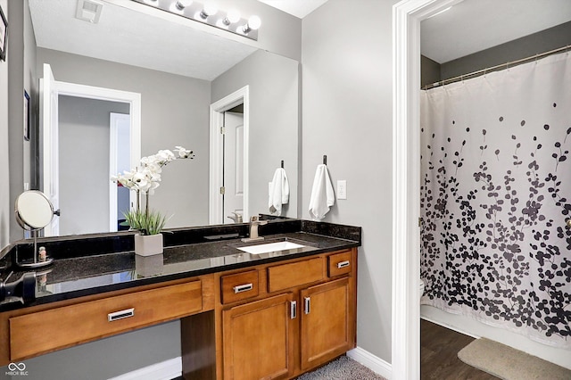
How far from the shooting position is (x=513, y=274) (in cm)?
232

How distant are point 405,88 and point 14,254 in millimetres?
2076

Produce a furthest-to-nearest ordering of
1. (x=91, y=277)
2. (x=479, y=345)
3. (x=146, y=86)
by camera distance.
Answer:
(x=479, y=345)
(x=146, y=86)
(x=91, y=277)

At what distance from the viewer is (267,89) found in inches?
94.4

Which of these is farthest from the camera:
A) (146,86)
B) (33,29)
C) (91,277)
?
(146,86)

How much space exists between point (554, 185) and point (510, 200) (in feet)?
0.90

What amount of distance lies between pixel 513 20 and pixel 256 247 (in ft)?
8.36

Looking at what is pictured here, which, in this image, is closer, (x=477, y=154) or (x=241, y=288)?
(x=241, y=288)

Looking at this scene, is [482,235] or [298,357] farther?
[482,235]

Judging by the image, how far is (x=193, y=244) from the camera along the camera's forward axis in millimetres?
1949

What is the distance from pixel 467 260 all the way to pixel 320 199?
138 cm

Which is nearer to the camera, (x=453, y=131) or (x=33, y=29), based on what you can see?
(x=33, y=29)

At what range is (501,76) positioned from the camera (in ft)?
7.86

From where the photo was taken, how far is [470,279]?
8.48 feet

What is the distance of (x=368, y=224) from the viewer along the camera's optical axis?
6.64 feet

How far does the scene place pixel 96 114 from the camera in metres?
1.70

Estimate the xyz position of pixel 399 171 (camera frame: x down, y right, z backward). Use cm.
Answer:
(-10, 65, -184)

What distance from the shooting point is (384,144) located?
193 centimetres

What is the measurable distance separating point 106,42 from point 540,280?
3081mm

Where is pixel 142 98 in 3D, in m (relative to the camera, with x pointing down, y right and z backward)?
(-0.53, -0.83, -1.86)

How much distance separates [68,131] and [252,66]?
124 centimetres

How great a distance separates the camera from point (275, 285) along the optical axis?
1.67 meters

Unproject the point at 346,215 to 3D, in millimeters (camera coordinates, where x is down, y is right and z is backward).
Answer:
(171, 410, -2162)
